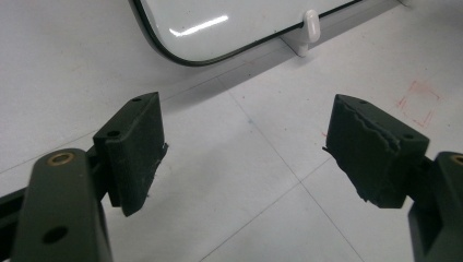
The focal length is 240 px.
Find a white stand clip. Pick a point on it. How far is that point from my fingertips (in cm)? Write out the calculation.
Where the fingertips would meet: at (242, 120), depth: about 10.8 cm
White stand clip: at (299, 37), depth: about 18.3 cm
Ahead = object depth - fingertip depth = 18.3 - 10.8 = 7.5 cm
Right of the fingertips: about 4.8 cm
Down from the fingertips: about -6.8 cm
Total distance = sqrt(ahead^2 + right^2 + down^2) = sqrt(7.5^2 + 4.8^2 + (-6.8)^2) = 11.2 cm
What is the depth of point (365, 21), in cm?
23.7
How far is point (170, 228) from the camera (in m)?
0.123
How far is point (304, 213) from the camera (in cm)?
13.9
